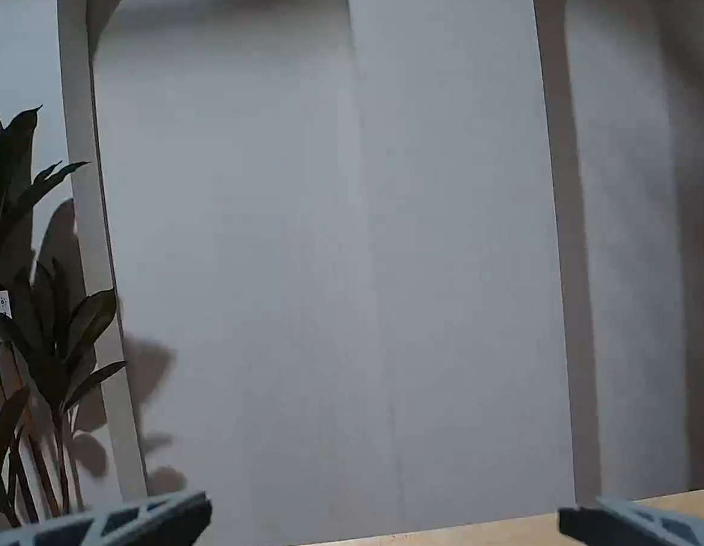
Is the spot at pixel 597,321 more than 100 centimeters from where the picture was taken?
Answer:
Yes
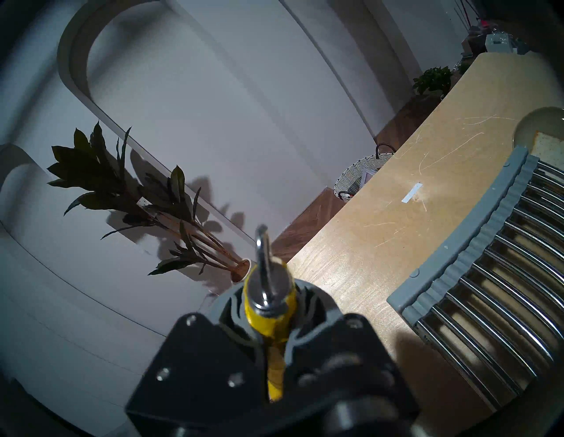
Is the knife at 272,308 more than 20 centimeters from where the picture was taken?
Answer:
No
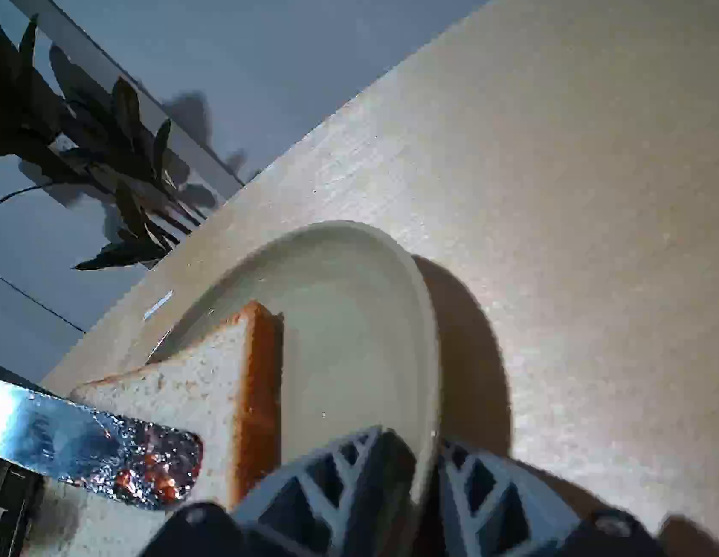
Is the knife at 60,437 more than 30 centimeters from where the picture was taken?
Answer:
No
